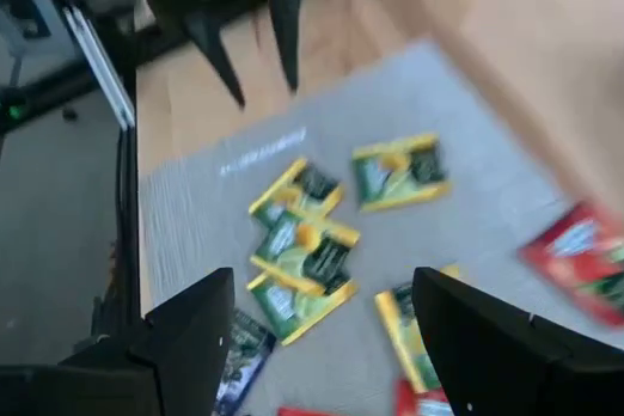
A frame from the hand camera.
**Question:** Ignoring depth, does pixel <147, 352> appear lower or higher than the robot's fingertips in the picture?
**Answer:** Pixel <147, 352> is lower in the picture.

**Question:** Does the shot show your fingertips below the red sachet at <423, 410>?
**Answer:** No.

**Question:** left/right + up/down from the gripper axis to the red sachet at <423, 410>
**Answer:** It's 7.8 cm right and 15.8 cm down.

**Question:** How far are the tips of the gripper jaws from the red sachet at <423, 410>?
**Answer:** 20.2 cm, roughly.

